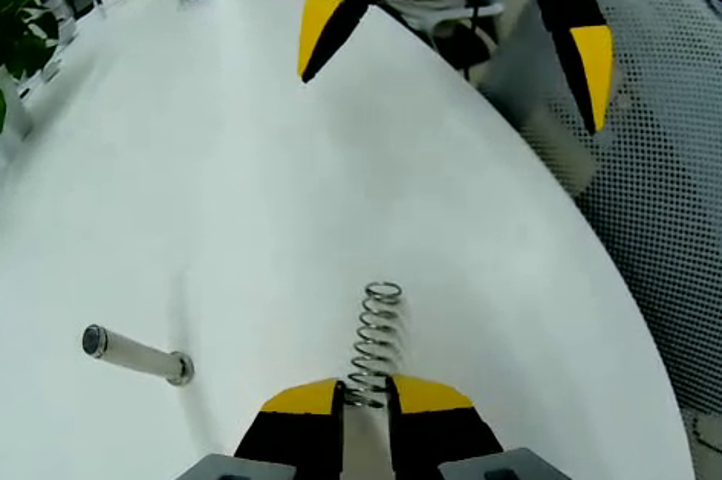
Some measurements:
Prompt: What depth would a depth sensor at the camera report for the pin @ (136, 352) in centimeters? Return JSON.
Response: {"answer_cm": 9.5}

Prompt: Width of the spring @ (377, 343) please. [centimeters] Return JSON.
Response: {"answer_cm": 1.9}

